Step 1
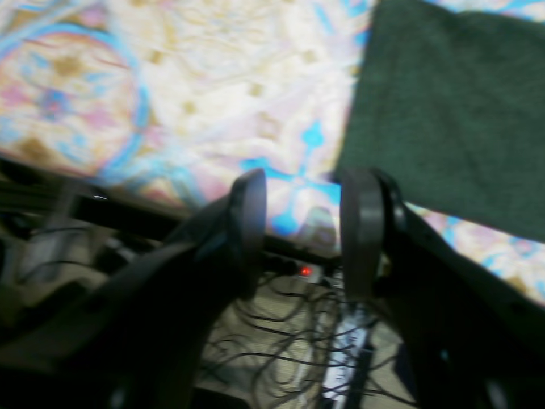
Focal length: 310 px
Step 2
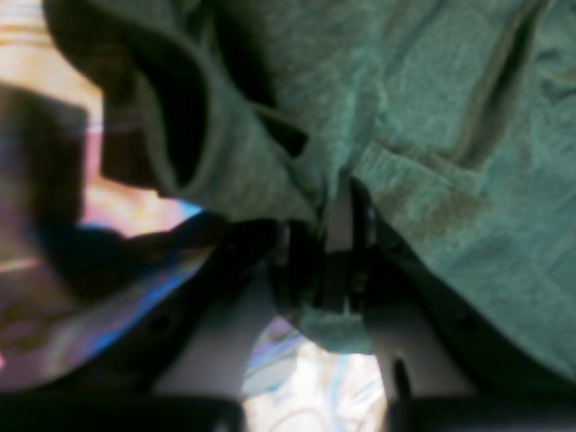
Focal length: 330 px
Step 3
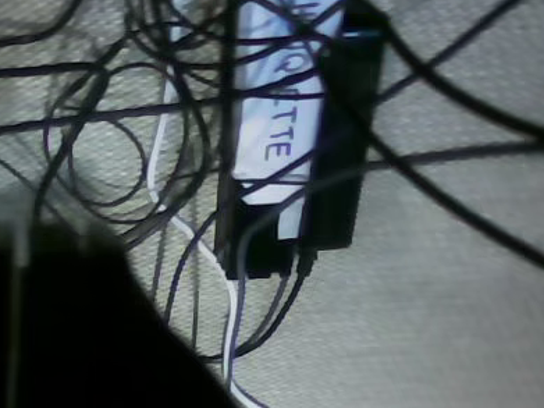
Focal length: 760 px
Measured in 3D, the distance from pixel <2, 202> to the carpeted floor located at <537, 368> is 562mm.
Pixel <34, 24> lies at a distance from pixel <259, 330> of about 353mm.
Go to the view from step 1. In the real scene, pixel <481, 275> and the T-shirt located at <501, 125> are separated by 131mm, point to point.
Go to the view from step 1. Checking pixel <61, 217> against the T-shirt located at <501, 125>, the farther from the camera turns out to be pixel <61, 217>.
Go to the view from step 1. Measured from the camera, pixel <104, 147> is 163mm away.
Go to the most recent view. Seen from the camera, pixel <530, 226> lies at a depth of 780mm.
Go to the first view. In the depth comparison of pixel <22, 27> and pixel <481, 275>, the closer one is pixel <481, 275>.
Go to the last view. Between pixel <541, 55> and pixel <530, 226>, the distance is 158mm.
